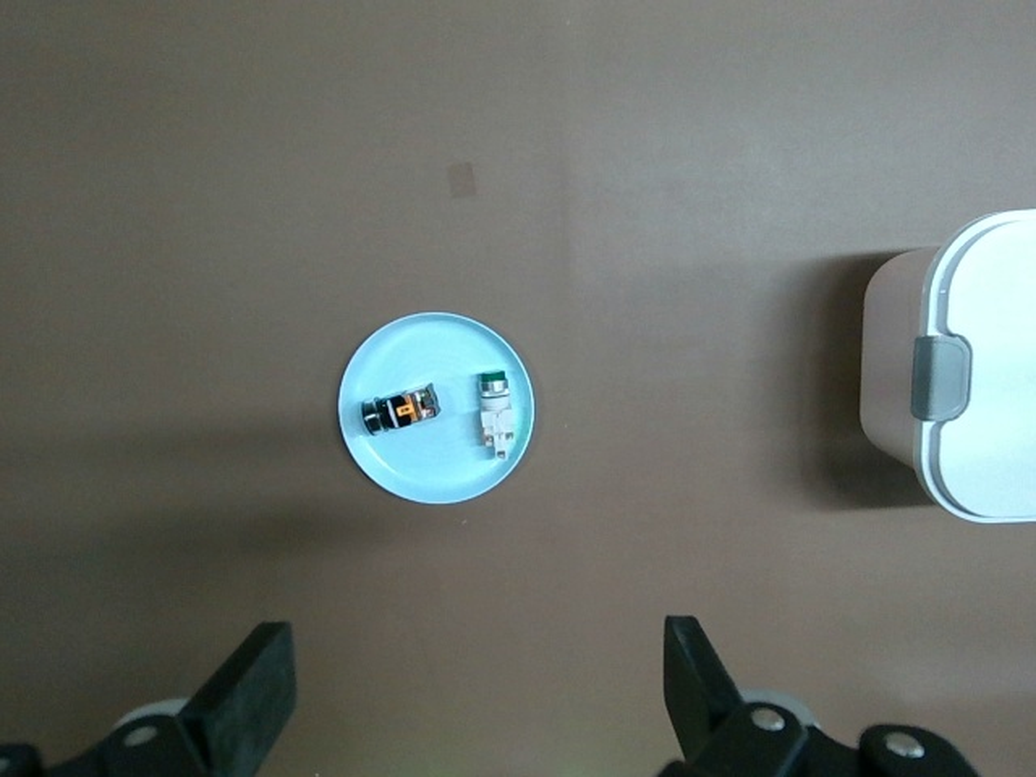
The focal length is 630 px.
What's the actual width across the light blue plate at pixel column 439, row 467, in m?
0.186 meters
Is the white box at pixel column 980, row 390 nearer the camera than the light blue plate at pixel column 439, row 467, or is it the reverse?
the white box
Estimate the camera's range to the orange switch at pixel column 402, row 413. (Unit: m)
0.580 meters
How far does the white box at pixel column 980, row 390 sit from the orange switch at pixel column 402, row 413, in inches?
18.4 inches
